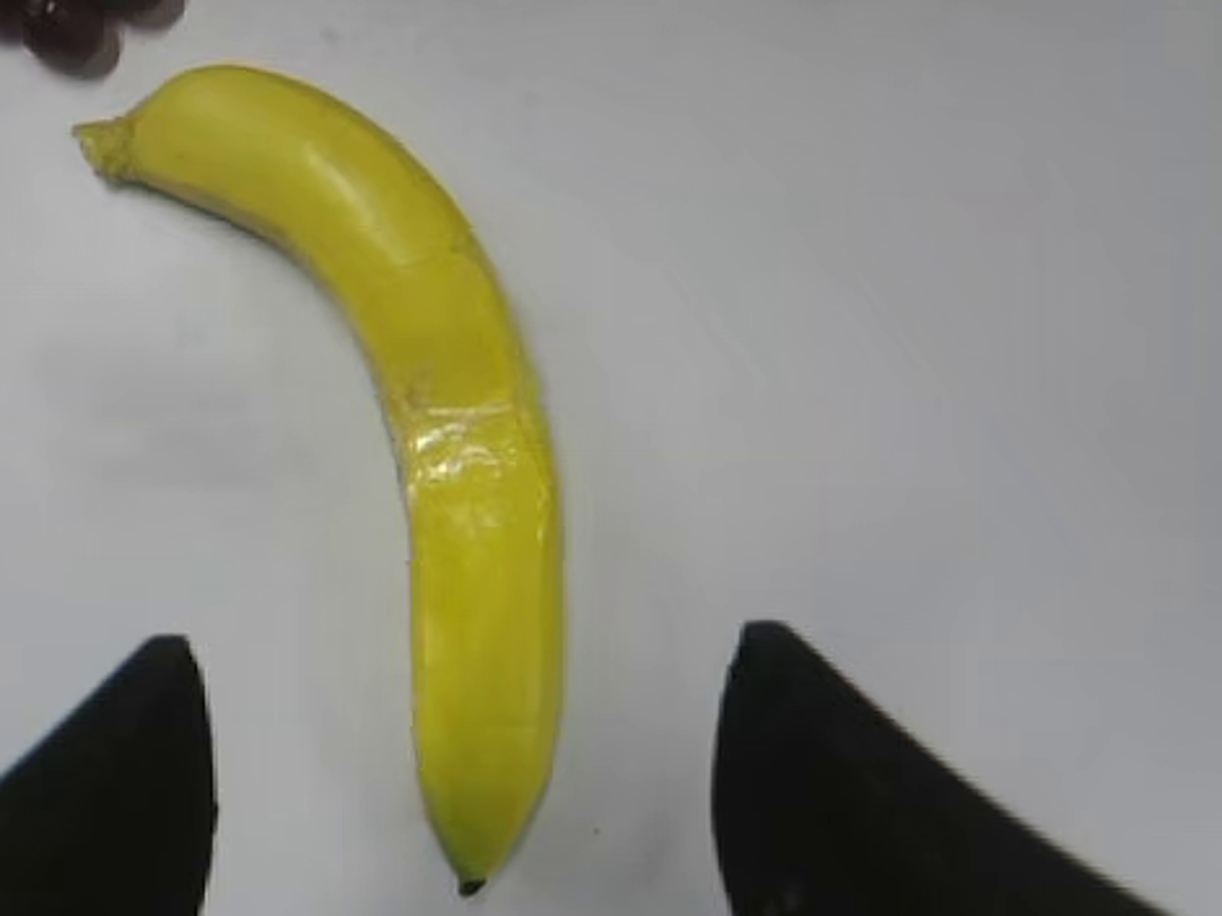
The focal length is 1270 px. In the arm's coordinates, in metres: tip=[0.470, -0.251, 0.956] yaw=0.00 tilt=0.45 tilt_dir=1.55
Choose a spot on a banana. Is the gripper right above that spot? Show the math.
Banana: at (258, 149)
Going straight down, the gripper lands at: (452, 610)
Error right in the image: about -0.040 m
Error up in the image: about 0.096 m
Image right, in the arm's axes = (cos(yaw), sin(yaw)) = (cos(0.00), sin(0.00)) = (1.000, 0.000)
Image up, in the arm's axes = (-sin(yaw), cos(yaw)) = (0.000, 1.000)
Move = error right * image right + error up * image up = -0.040 * (1.000, 0.000) + 0.096 * (0.000, 1.000) = (-0.040, 0.096) m
Goal = tip + move = (0.470, -0.251) + (-0.040, 0.096) = (0.430, -0.155) m
Distance to move = sqrt((-0.040)^2 + 0.096^2) = 0.104 m
Lined up (within 0.02 m)? 0.104 >= 0.02, so no
